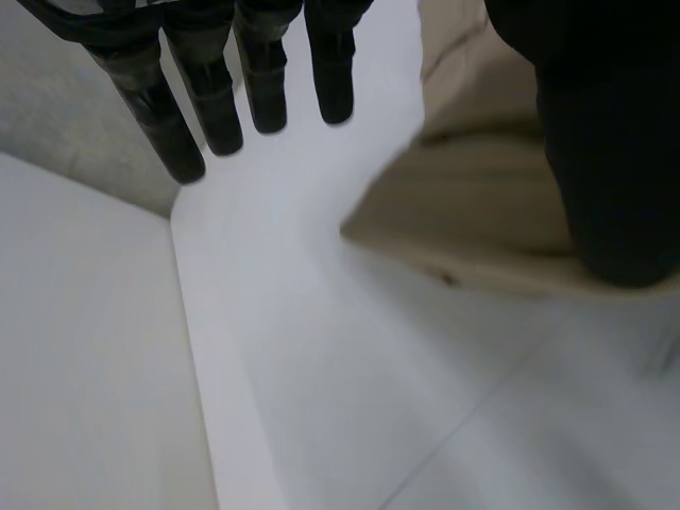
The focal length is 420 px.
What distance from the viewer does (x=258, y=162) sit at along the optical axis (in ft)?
1.574

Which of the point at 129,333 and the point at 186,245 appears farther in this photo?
the point at 186,245

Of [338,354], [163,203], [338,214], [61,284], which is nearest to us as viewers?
[338,354]

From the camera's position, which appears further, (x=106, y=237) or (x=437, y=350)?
(x=106, y=237)

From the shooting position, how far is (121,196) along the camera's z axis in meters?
0.601

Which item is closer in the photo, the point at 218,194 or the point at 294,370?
the point at 294,370

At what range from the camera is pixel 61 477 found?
0.964 ft

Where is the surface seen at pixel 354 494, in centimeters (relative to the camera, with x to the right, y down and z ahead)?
(0.8, 14.6, 25.6)

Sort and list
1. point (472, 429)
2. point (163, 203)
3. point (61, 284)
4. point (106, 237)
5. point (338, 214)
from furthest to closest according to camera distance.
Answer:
point (163, 203) > point (106, 237) > point (61, 284) > point (338, 214) > point (472, 429)

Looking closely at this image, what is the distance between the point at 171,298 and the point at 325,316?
10.94 inches

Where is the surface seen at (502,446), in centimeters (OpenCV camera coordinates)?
(8.1, 9.5, 20.9)

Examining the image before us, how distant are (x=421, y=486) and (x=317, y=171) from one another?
276 millimetres

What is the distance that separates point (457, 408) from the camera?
230 mm

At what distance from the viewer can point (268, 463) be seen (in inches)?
12.41

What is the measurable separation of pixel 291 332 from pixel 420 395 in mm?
134

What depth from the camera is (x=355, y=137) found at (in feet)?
1.222

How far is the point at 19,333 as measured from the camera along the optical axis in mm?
354

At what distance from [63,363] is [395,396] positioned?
0.961ft

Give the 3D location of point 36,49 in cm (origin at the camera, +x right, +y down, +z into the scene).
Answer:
(-34.9, -24.0, 47.5)

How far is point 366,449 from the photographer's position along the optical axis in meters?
0.260

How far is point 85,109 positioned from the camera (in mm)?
524

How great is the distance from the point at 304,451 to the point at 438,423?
10.9 centimetres

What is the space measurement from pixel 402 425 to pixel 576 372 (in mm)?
102
